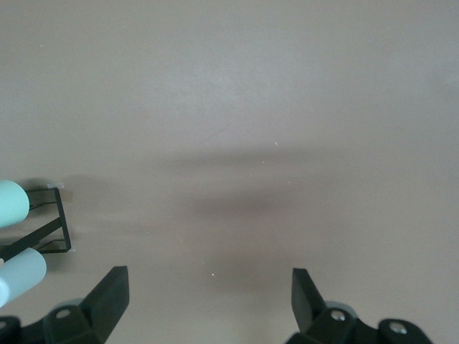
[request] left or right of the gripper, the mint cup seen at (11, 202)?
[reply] Left, judging by the image.
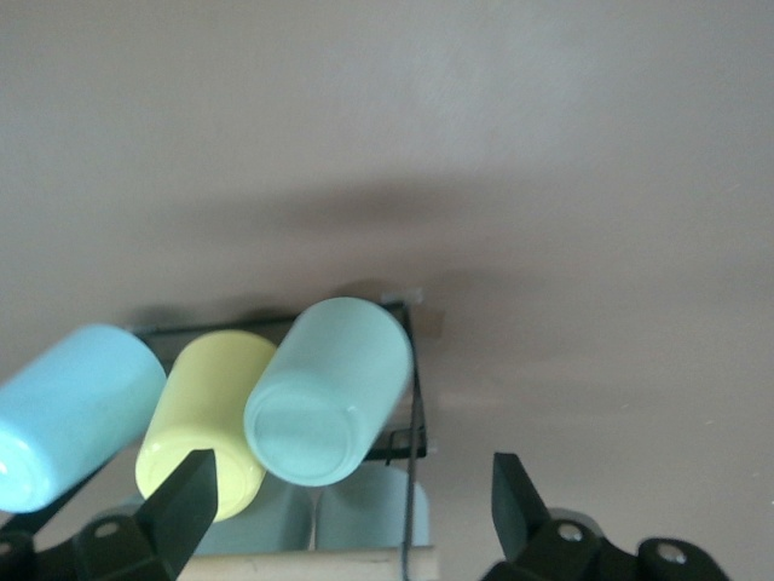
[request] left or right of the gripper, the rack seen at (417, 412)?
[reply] Right, judging by the image.
